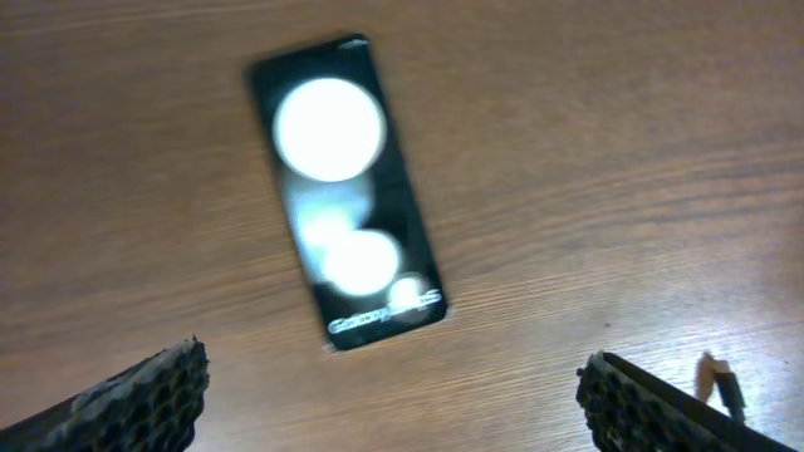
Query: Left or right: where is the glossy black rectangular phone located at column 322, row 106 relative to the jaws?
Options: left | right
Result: left
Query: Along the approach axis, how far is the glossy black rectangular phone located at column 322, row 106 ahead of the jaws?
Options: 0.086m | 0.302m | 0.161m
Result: 0.161m
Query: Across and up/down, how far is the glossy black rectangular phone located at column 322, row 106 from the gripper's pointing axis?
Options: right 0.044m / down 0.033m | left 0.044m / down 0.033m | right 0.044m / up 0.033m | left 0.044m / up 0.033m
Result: left 0.044m / up 0.033m
